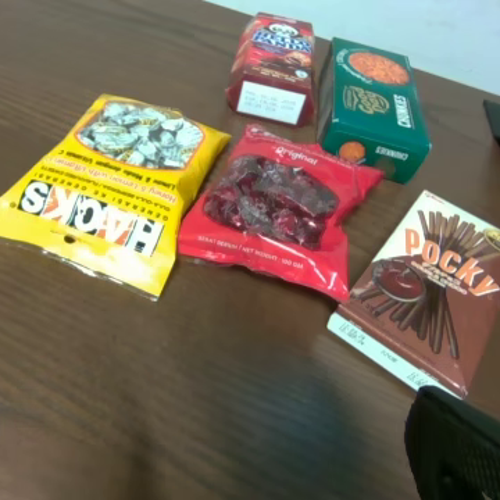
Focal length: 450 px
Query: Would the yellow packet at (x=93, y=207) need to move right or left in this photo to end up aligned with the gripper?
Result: Right.
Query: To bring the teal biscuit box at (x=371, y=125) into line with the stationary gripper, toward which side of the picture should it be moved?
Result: Left.
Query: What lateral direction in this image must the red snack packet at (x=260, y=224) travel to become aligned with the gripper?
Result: Left.
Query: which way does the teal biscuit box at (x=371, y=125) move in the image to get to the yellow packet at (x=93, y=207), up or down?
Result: Down.
